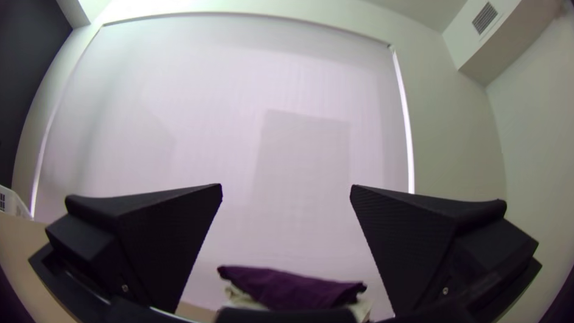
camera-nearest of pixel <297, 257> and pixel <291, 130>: pixel <297, 257>
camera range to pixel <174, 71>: 30.0in
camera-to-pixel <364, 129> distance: 30.5in
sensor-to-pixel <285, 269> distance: 24.0in
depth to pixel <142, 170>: 25.4in
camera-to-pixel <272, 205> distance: 26.3in
